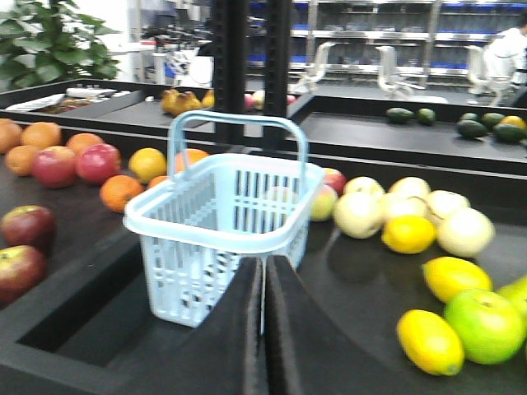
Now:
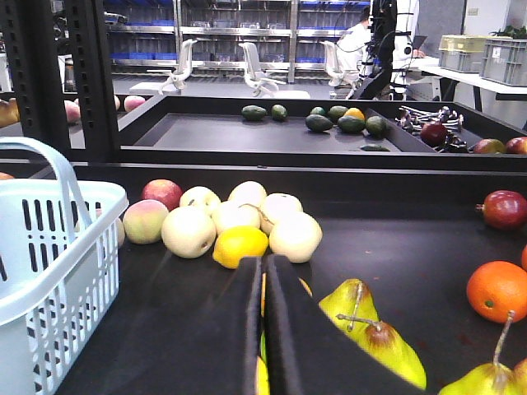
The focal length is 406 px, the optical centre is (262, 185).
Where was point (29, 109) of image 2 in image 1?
[221, 101]
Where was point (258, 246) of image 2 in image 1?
[428, 236]
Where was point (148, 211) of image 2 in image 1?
[321, 193]
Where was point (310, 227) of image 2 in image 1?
[482, 224]
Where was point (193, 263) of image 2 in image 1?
[360, 243]
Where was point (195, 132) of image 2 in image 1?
[343, 130]
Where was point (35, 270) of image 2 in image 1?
[235, 228]
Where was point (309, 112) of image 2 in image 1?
[458, 117]
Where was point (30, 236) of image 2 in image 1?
[237, 200]
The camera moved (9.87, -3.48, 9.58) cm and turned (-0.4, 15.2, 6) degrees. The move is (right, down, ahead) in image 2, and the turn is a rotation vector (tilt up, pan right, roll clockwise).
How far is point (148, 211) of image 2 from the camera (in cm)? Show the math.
Same point in image 1: (321, 193)
Lens distortion: small
With the camera's turn undone = (321, 193) rotated by (0.4, -15.2, -6) degrees = (213, 190)
Shift in x = 213 - 148 = 65 px
Pixels from centre = 213 - 262 = -49 px
Depth = (focal length * move right - pixels from centre * move ahead) / shift = (406 * 9.87 - (-49) * 9.58) / 65 = (4007.22 - (-469.42)) / 65 = 4476.64 / 65 = 68.9 cm
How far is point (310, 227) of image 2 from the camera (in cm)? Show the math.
Same point in image 1: (482, 224)
Lens distortion: small
With the camera's turn undone = (482, 224) rotated by (0.4, -15.2, -6) degrees = (360, 202)
Shift in x = 360 - 310 = 50 px
Pixels from centre = 360 - 262 = 98 px
Depth = (focal length * move right - pixels from centre * move ahead) / shift = (406 * 9.87 - 98 * 9.58) / 50 = (4007.22 - 938.84) / 50 = 3068.38 / 50 = 61.4 cm
